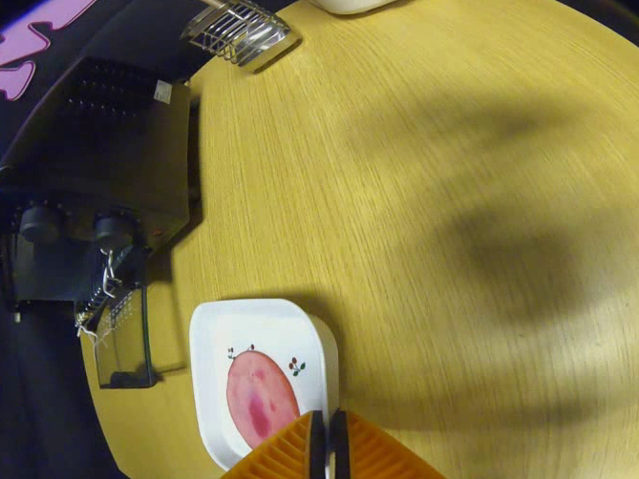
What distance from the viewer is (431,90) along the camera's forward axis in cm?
18.1

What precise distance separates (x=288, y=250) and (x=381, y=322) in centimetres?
8.5

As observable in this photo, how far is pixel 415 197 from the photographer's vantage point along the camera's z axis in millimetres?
168

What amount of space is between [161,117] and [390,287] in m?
0.31

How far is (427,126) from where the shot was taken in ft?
0.58

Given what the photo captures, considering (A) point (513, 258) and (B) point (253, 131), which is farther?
(B) point (253, 131)

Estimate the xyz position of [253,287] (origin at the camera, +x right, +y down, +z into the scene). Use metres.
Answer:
(-0.048, 0.039, 0.218)

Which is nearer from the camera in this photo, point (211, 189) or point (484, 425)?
point (484, 425)

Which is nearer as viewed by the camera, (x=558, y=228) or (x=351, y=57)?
(x=558, y=228)

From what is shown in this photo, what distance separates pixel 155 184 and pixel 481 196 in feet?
0.81

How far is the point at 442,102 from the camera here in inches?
6.84

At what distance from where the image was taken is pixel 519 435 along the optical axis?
0.10m

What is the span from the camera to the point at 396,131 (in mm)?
187

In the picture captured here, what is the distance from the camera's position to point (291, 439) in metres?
0.10

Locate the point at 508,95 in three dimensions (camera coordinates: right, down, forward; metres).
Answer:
(0.118, -0.114, 0.149)

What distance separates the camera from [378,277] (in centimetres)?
16.7

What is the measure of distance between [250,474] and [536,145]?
220 mm
